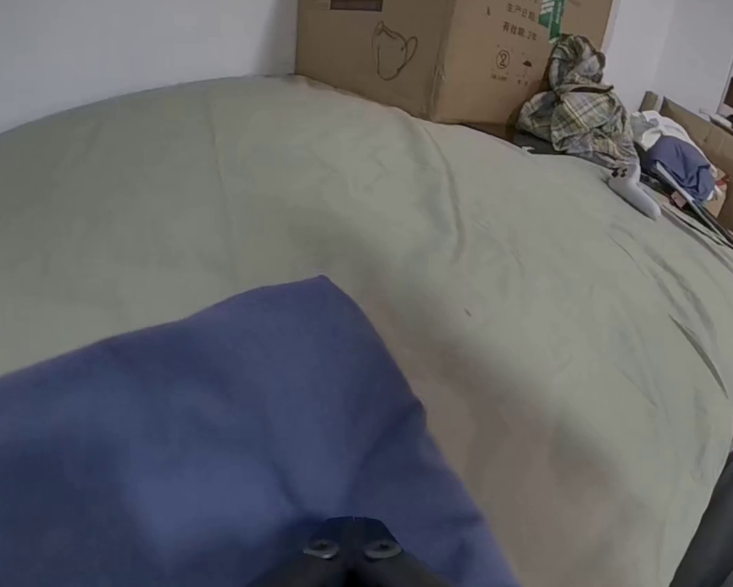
From where the picture was taken, point column 517, row 352 is about 22.5 centimetres away.
The distance between the camera and point column 653, row 361 comes out to 23.9 centimetres.
The distance between the lens and point column 463, row 148 is 54.6 centimetres.
From point column 350, row 95 to point column 517, row 352 it is 73.4 centimetres.
In this image, the depth of point column 338, row 219 is roughly 31.9 centimetres.
The camera sees point column 100, row 193 at a depth of 33.0 centimetres.
The distance from the camera to point column 375, row 204 is 35.0 centimetres.
